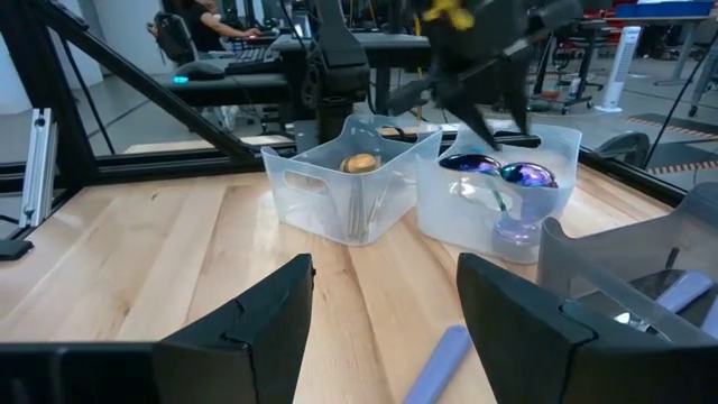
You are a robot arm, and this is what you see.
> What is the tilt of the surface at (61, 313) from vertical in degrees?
90
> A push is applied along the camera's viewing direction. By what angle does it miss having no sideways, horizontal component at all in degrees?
62
